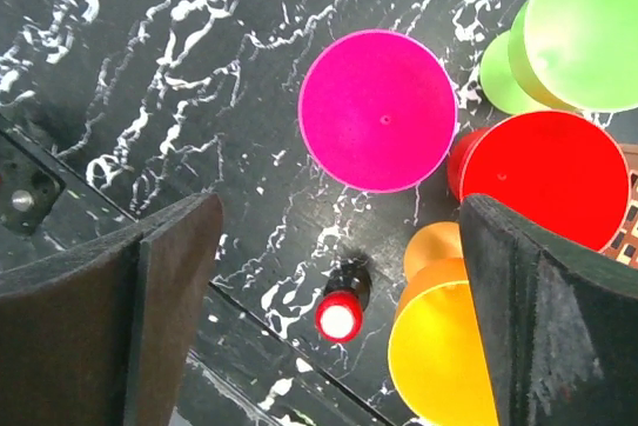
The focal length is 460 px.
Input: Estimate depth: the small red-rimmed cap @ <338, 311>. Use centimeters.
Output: 33.5 cm.
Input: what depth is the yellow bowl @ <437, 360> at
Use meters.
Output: 0.291 m.
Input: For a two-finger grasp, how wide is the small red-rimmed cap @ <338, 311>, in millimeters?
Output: 34 mm.
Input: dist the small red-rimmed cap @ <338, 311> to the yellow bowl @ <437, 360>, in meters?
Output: 0.079 m.
